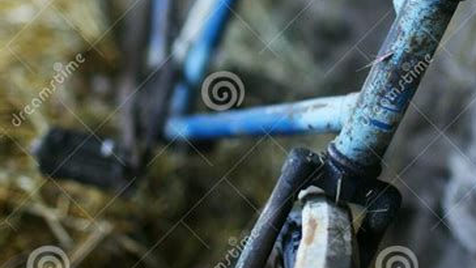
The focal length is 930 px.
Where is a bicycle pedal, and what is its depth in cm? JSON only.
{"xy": [83, 158], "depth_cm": 103.3}
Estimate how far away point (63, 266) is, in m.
1.048
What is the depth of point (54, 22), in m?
1.329
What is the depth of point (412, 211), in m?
1.187
